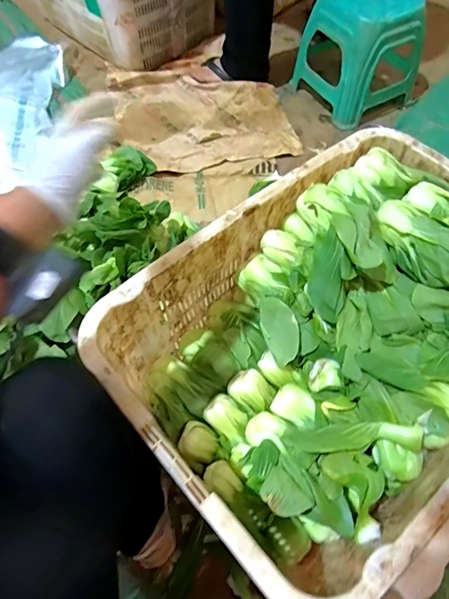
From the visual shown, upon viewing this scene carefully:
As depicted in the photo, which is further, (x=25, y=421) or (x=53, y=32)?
(x=53, y=32)

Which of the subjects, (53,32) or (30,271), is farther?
(53,32)

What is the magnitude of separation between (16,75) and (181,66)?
20.96 inches

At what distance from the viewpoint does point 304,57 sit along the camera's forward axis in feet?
4.204

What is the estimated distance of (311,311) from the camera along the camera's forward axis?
63.2cm

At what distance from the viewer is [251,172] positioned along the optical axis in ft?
3.760

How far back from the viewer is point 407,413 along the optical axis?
0.540 m

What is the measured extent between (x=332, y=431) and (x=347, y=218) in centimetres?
32.6

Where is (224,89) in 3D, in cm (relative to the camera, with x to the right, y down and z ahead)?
(0.3, -68.3, 132.1)

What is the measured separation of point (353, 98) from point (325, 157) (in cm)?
63.9

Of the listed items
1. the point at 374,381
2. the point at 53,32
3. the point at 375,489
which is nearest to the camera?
the point at 375,489

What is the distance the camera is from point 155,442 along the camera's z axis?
1.415ft

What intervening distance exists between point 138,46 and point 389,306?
1194 millimetres

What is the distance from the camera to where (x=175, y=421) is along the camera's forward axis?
62.6 cm

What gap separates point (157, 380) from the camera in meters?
0.651

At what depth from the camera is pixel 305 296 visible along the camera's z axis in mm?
639

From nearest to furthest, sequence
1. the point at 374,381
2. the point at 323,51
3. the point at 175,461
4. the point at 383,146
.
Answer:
the point at 175,461 < the point at 374,381 < the point at 383,146 < the point at 323,51

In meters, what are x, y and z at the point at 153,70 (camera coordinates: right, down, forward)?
(-0.236, -0.762, 1.371)

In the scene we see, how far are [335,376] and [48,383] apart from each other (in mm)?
417

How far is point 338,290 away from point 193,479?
371 mm

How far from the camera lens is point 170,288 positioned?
23.81 inches

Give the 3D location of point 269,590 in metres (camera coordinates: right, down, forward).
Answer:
(0.043, 0.281, 0.347)

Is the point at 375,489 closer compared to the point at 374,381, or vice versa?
the point at 375,489
